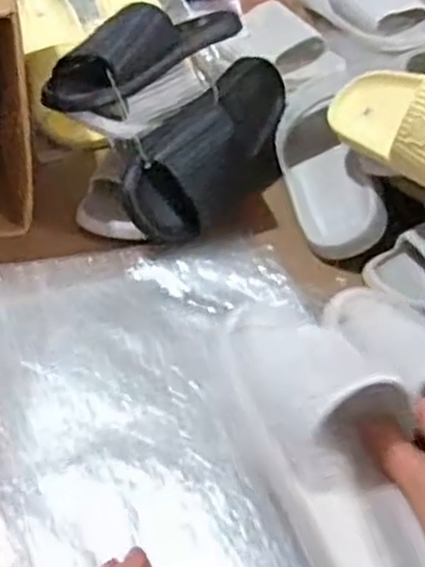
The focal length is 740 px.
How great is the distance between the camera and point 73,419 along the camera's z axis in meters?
0.584

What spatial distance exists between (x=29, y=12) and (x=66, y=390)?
581 mm

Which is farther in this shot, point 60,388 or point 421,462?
point 60,388

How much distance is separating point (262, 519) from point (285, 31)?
2.247 ft

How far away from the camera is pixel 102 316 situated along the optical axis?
2.191 ft

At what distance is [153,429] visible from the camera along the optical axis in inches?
23.16

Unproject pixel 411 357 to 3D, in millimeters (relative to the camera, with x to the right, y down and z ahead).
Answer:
(147, 54, 575)

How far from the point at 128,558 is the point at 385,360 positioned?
0.233m

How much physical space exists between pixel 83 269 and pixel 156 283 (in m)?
0.072

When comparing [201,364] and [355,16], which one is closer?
[201,364]

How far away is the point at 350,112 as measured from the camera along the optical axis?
76.1 centimetres

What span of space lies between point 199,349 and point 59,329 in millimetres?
124

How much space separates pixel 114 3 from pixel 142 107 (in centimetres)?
34.6

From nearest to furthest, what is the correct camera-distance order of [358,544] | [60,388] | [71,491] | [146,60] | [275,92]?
[358,544] < [71,491] < [60,388] < [146,60] < [275,92]

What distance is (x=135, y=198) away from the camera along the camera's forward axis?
710mm

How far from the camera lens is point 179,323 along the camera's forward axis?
2.195ft

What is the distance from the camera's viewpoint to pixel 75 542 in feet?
1.689

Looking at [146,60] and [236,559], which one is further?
[146,60]

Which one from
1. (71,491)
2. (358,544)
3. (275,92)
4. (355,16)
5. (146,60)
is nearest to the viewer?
(358,544)

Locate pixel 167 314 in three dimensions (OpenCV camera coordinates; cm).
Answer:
(-4.2, 2.8, 67.6)

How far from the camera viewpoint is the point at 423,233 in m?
0.708

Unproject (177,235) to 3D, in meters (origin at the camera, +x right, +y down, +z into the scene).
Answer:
(-0.035, -0.048, 0.732)

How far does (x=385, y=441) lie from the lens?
51.8 cm
